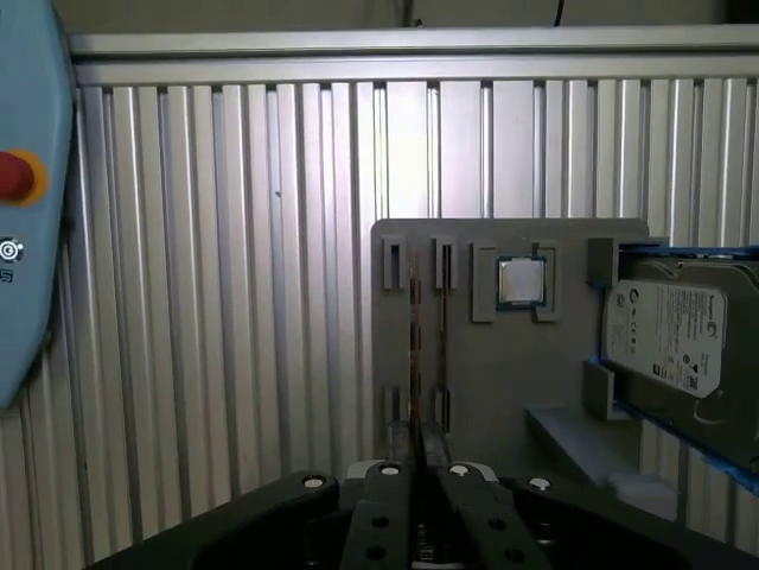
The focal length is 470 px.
Q: Sweeping a sheet leftward across the whole view, which ends up covered first: the square silver processor or the hard drive?
A: the hard drive
Q: Which direction, right or left from the camera's perspective, does the hard drive travel if someone pushes it directly toward the square silver processor?
A: left
